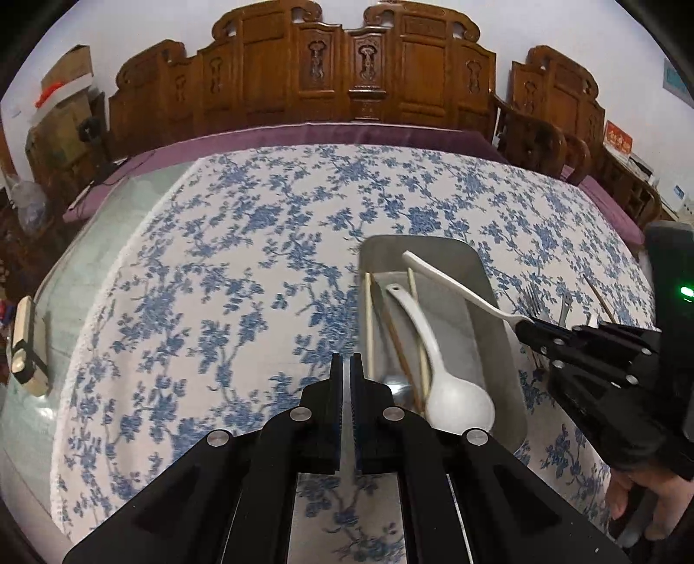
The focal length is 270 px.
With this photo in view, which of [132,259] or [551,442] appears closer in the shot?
[551,442]

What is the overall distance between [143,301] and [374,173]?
41.9cm

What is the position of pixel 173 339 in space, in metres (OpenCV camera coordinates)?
(-0.187, 0.047, 0.241)

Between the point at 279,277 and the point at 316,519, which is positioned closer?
the point at 316,519

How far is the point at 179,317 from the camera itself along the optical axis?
10.17 inches

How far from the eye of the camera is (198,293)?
0.278 meters

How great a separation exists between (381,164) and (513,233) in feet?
0.898

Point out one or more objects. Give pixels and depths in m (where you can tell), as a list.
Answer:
- grey metal tray (453, 327): 0.252 m
- white spoon (455, 404): 0.190 m
- white plastic utensil (455, 286)

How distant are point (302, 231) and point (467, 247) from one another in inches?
8.11

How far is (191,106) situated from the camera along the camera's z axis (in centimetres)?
90.6

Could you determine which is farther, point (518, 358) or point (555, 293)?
point (555, 293)

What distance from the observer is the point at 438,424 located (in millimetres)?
184

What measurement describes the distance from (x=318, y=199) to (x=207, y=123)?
43.66 inches

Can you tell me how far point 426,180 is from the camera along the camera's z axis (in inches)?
17.06

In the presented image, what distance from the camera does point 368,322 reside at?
253 mm

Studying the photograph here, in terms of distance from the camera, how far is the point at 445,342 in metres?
0.242

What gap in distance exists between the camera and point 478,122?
0.933 metres

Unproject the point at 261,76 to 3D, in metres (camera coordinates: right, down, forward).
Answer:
(-0.384, -0.984, 0.851)
